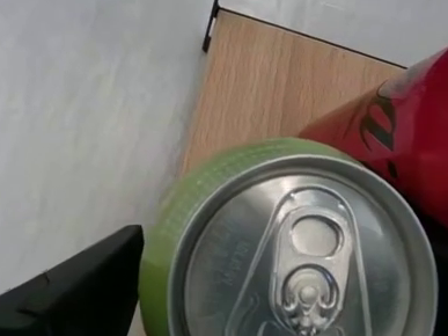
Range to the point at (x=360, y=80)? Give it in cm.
21 centimeters
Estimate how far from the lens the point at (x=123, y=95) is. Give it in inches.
9 inches
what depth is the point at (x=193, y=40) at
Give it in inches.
10 inches
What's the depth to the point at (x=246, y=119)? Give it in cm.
20 centimeters
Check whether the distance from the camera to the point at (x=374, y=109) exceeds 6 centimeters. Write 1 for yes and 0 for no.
1
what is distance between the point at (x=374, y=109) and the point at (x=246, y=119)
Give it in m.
0.09 meters
